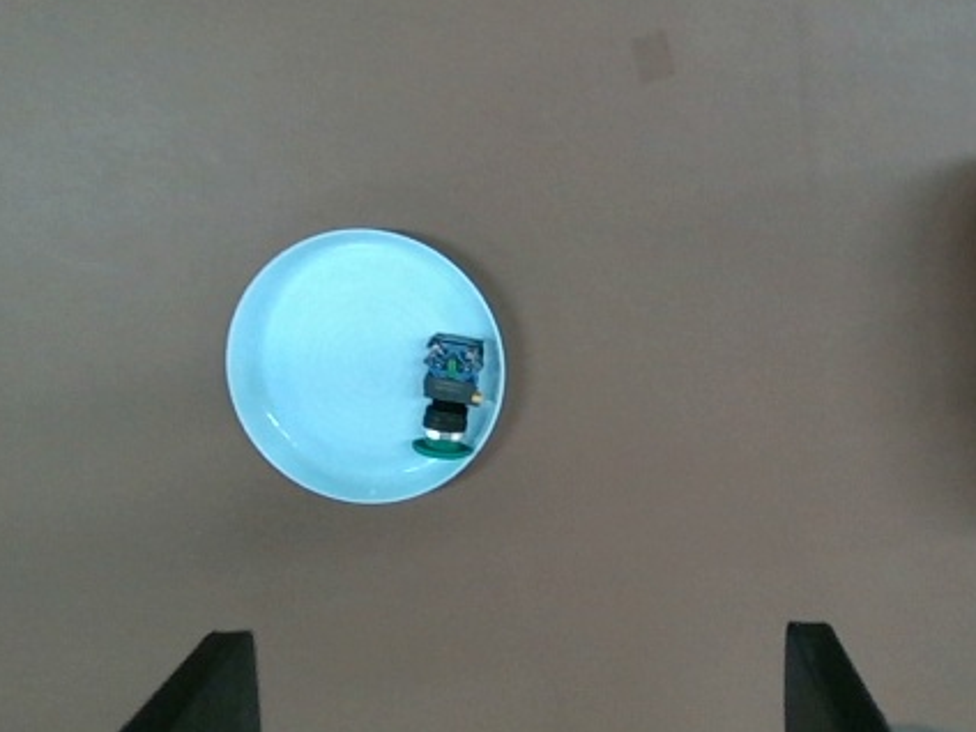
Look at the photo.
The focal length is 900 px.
In this image, is the light-blue plate narrower than 320mm? Yes
